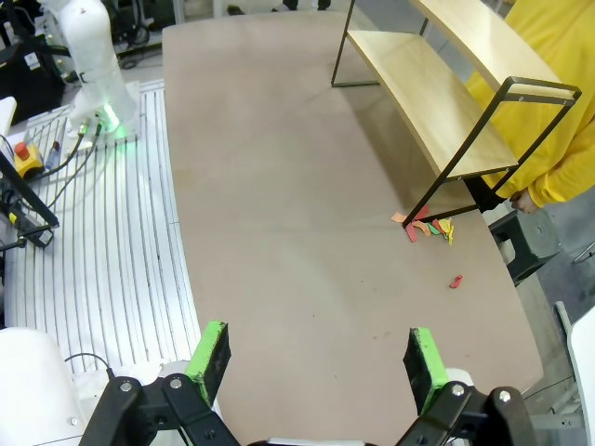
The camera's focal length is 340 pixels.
**What depth does the camera see the spot at (416, 124) at? [inches] Number only.**
18.1

**camera to the spot at (7, 120) distance pls
[inches] Number only.**
32.7

**camera to the spot at (101, 247) distance pls
[inches] Number only.**
28.8

**The spot at (106, 233) and the spot at (101, 247): distance? [inches] Number only.**
1.5

**What is the distance between the camera and the spot at (319, 166)? [inches] Number only.**
25.0

**What's the 3D distance the spot at (7, 120) to the spot at (319, 166)? [inches] Number only.**
42.5

**What depth would a depth sensor at the camera report for the spot at (378, 131)? [inches] Number only.**
26.3

**distance from camera to the spot at (106, 233)? [inches] Number only.**
29.5

